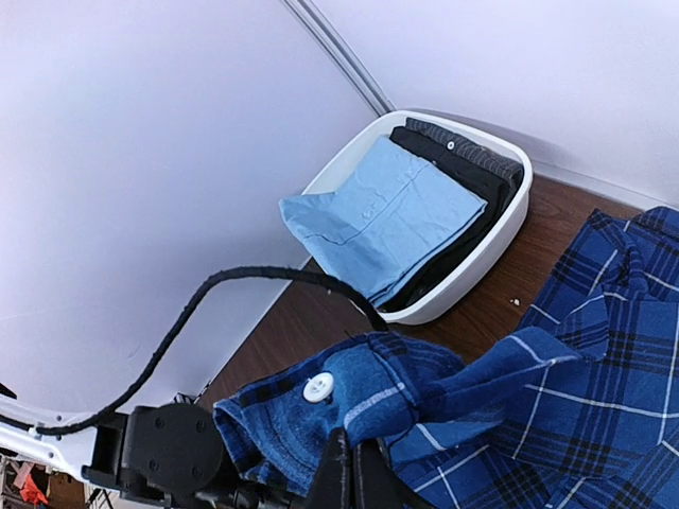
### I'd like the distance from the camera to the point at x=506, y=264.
About 40.9 centimetres.

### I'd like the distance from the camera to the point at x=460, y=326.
About 40.5 centimetres.

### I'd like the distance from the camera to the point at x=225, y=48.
About 48.9 centimetres.

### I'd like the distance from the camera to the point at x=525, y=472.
About 25.7 centimetres.

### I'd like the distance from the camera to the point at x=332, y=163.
About 62.8 centimetres.

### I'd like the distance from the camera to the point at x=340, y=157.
About 62.8 centimetres.

